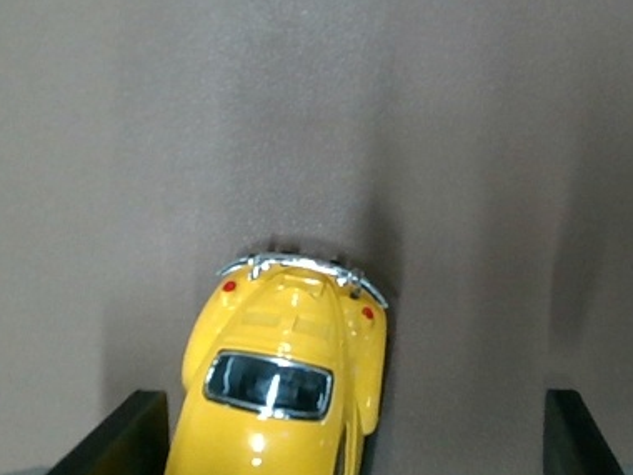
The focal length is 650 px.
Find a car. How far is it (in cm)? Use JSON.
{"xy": [282, 377], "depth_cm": 12.7}
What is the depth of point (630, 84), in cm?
15.9
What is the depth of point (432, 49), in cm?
15.9
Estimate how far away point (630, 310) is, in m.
0.161
